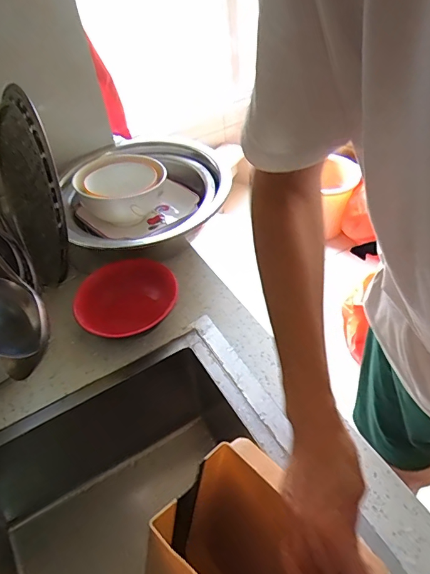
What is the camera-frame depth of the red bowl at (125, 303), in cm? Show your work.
Opposite edges: (74, 298), (177, 298)
Real size across the view ~ 15.0 cm
Apparent size = 177 - 74 = 103 px
Focal length ~ 430 px
Distance = focal length * real size / apparent size = 430 * 15.0 / 103 = 62.6 cm
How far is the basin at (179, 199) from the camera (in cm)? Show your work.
Opposite edges: (63, 204), (231, 178)
Real size across the view ~ 29.9 cm
Apparent size = sqrt((231 - 63)**2 + (204 - 178)**2) = 170 px
Distance = focal length * real size / apparent size = 430 * 29.9 / 170 = 75.6 cm
